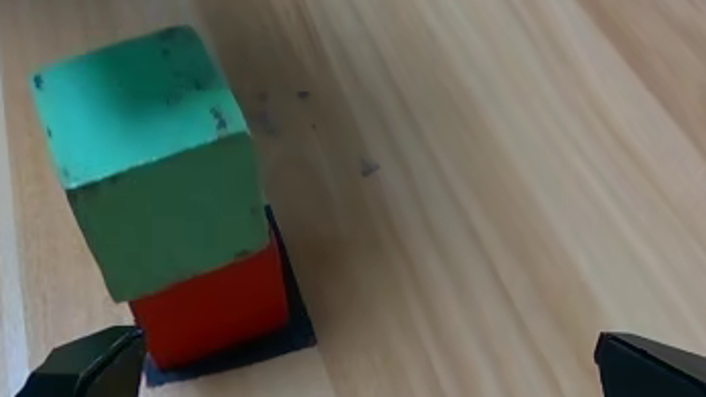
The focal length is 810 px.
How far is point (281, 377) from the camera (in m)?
0.215
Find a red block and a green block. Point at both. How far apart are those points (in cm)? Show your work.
Red block: pixel (226, 308), depth ≈ 20.5 cm
Green block: pixel (149, 141), depth ≈ 15.8 cm
Gap in the image plane ≈ 3.4 cm
Depth gap = 20.5 − 15.8 = 4.7 cm
Total distance = √(gap in the image plane² + depth gap²) = √(3.4² + 4.7²) = 5.8 cm
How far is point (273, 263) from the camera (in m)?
0.198
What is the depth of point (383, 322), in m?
0.223
